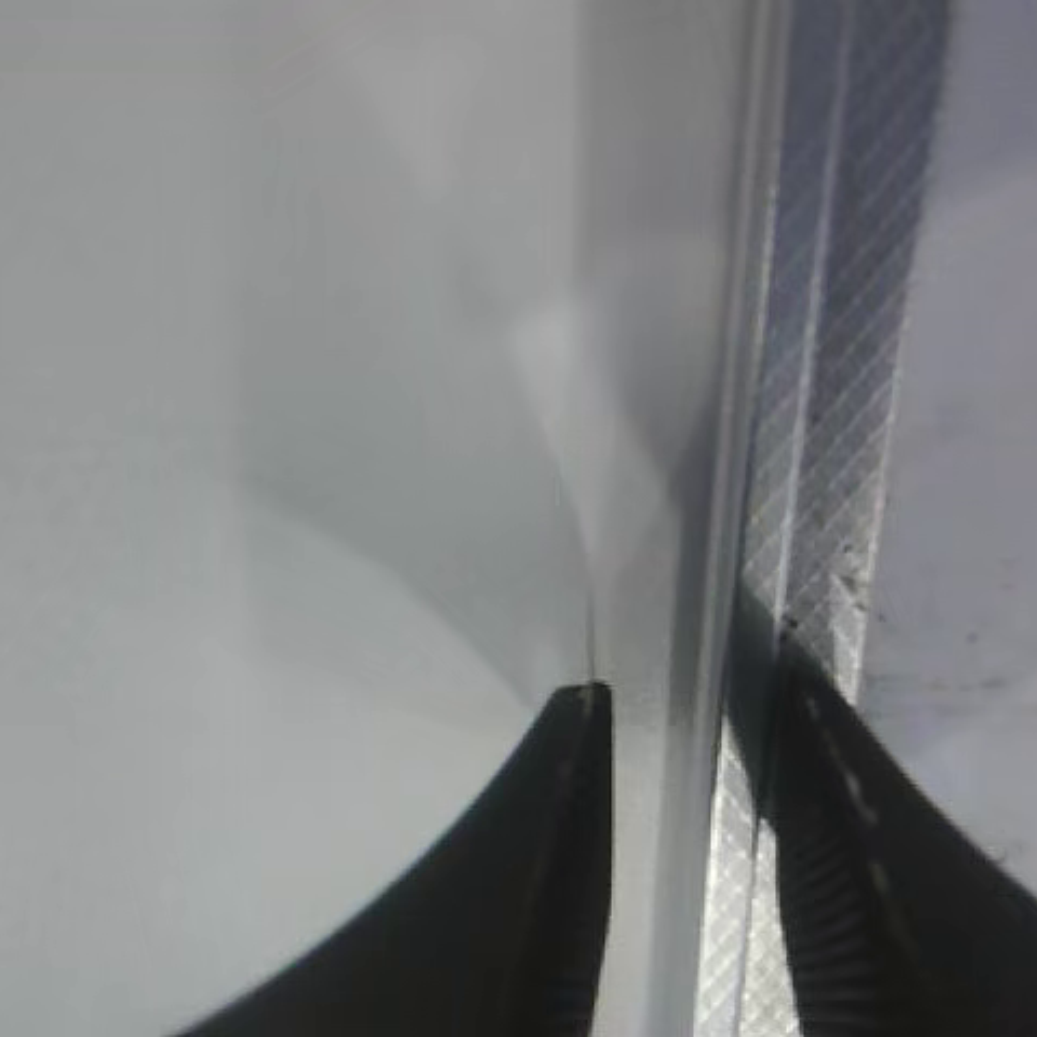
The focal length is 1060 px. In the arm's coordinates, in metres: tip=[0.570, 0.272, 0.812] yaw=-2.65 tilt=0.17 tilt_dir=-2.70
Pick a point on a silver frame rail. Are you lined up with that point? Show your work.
Silver frame rail: pixel (735, 433)
Going straight down, the gripper lands at: (686, 746)
Error right in the picture ≈ 0.005 m
Error up in the picture ≈ 0.039 m
Picture right, in the arm's axes = (cos(yaw), sin(yaw)) = (cos(-2.65), sin(-2.65)) = (-0.882, -0.472)
Picture up, in the arm's axes = (-sin(yaw), cos(yaw)) = (0.472, -0.882)
Move = error right × picture right + error up × picture up = 0.005 × (-0.882, -0.472) + 0.039 × (0.472, -0.882) = (0.014, -0.037) m
New position = tip + move = (0.570, 0.272) + (0.014, -0.037) = (0.584, 0.235) m
Length of the move = √(0.014² + (-0.037)²) = 0.040 m
Lined up (within 0.02 m)? 0.040 ≥ 0.02, so no
